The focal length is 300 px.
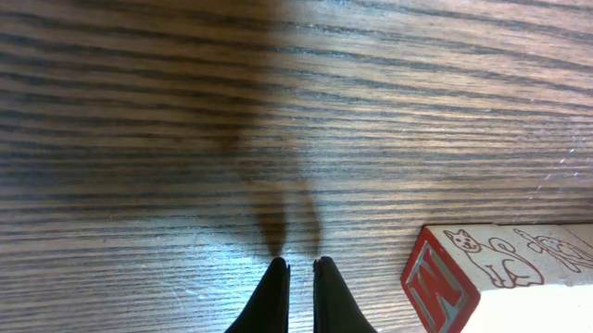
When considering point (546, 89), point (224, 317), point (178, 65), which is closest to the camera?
point (178, 65)

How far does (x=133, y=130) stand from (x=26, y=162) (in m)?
0.03

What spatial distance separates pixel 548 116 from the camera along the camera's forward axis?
92 millimetres

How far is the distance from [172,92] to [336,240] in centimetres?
6.8

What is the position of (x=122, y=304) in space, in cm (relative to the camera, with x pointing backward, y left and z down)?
(-9.8, 5.8, 4.5)

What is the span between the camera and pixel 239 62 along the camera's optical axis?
0.07 m

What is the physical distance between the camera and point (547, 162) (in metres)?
0.10

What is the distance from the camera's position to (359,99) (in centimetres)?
7.8

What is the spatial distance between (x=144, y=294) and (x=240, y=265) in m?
0.03

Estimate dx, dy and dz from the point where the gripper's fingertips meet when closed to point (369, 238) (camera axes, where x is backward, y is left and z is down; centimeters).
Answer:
(-0.9, -2.6, -0.9)

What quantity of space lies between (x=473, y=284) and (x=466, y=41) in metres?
0.07

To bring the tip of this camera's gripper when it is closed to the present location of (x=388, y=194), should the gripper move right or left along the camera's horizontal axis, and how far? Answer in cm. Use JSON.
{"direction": "right", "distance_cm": 3.0}

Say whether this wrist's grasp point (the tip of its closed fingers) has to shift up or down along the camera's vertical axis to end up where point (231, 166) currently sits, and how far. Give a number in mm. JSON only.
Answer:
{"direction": "up", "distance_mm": 34}

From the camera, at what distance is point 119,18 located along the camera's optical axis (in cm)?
6.0

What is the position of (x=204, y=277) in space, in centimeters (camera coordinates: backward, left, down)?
(-9.9, 3.1, 3.6)

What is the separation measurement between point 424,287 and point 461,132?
0.05 metres

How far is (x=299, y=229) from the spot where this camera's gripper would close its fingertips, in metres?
0.01

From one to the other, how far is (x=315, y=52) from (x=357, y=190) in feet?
0.14

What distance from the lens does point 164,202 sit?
8.2 cm

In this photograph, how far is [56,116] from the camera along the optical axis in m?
0.07

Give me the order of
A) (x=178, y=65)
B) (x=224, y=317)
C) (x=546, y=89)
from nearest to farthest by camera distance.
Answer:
(x=178, y=65), (x=546, y=89), (x=224, y=317)

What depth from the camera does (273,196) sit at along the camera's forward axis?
88mm

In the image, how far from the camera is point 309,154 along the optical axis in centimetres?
8.3

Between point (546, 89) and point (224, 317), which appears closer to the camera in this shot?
point (546, 89)

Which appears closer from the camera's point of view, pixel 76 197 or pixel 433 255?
pixel 76 197

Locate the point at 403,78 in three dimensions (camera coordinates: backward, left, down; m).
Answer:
(-0.077, -0.027, -0.023)

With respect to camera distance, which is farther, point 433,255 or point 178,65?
point 433,255
